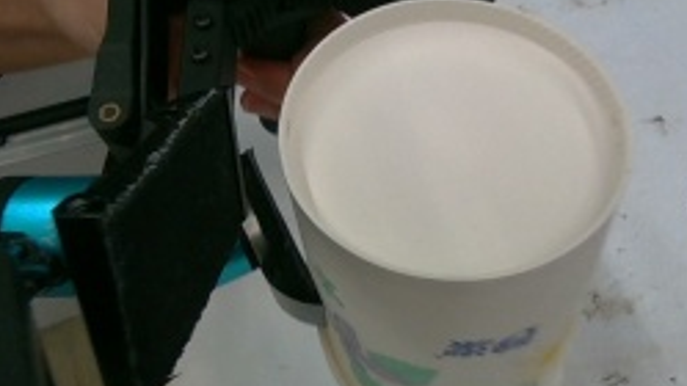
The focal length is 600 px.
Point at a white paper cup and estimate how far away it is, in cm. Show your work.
Location: (456, 147)
Edge pixels: (287, 177), (593, 271)
Apparent size = √((593 - 287)² + (271 - 177)²) = 320 px
True size ≈ 4.7 cm
Depth = focal length × true size / apparent size = 600 × 4.7 / 320 = 8.8 cm
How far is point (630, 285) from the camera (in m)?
0.249
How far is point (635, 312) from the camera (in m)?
0.240
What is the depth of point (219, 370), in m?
0.244
